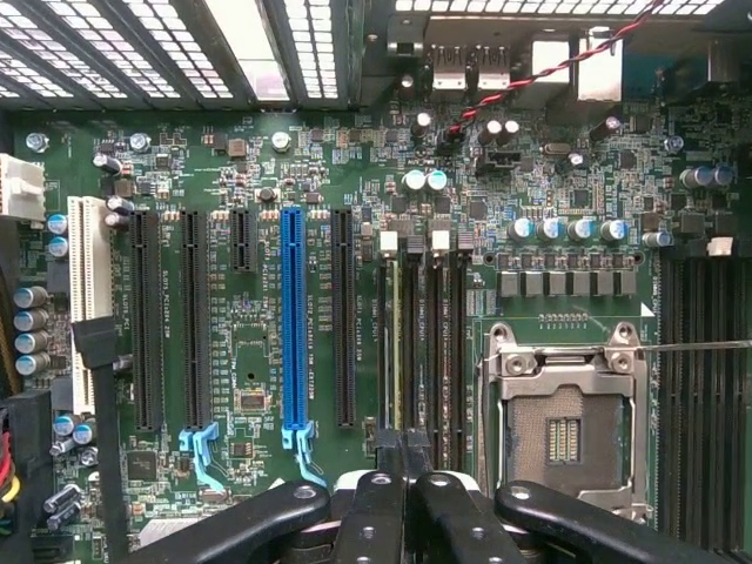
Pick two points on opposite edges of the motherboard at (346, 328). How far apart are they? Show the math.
Physical size ≈ 27.5 cm
Endpoints: (27, 339), (678, 318)
Size in pixels = sqrt((678 - 27)^2 + (339 - 318)^2) = 651 px
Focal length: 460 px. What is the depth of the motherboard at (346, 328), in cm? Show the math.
Distance = focal length * physical size / size in pixels = 460 * 27.5 / 651 = 19.4 cm
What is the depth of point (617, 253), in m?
0.201
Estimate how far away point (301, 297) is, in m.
0.190
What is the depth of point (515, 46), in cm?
17.9
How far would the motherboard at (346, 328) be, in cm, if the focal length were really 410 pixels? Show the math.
Distance = focal length * physical size / size in pixels = 410 * 27.5 / 651 = 17.3 cm
